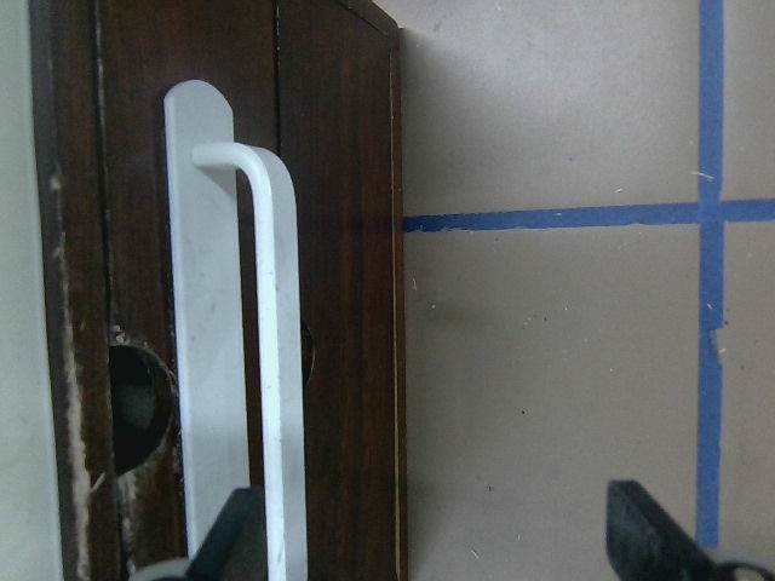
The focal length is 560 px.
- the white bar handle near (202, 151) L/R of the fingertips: left
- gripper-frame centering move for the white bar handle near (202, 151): left: 7.2 cm, up: 10.1 cm
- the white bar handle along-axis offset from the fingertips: 2.8 cm
